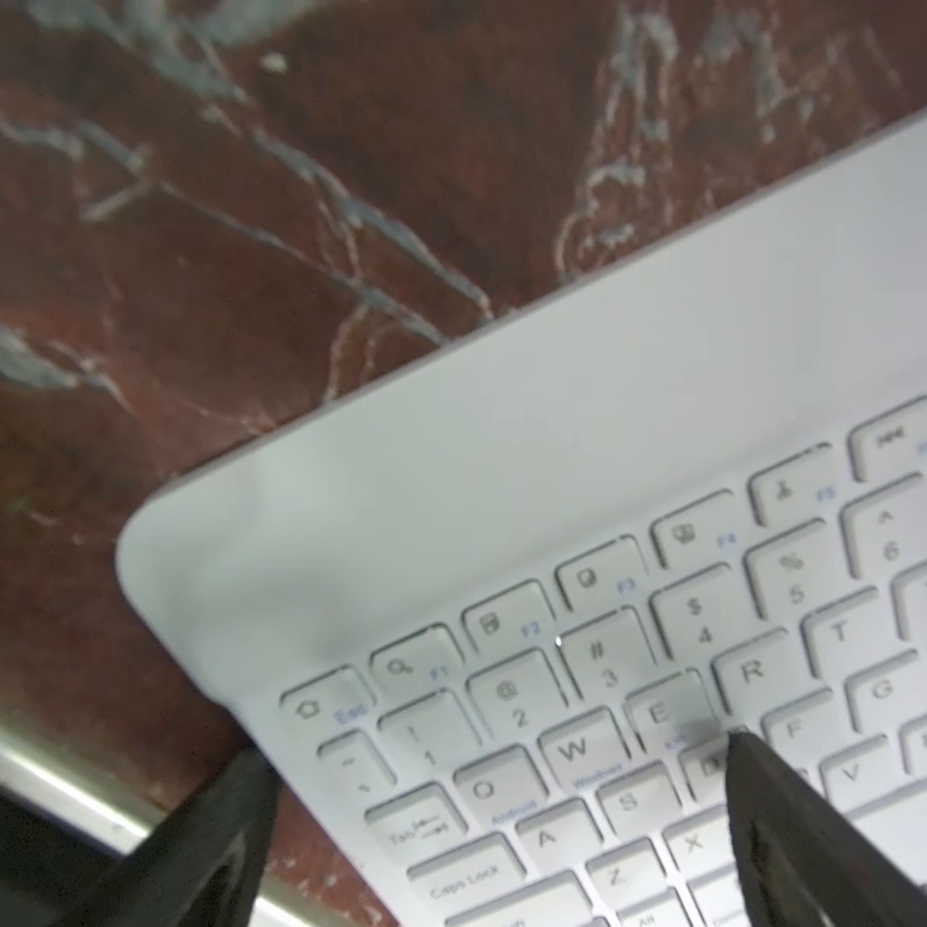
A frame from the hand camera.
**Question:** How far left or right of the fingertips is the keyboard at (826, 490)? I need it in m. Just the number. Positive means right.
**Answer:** 0.051

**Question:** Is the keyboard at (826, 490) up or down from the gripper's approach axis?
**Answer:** up

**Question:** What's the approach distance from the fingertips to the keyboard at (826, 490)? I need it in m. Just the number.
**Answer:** 0.008

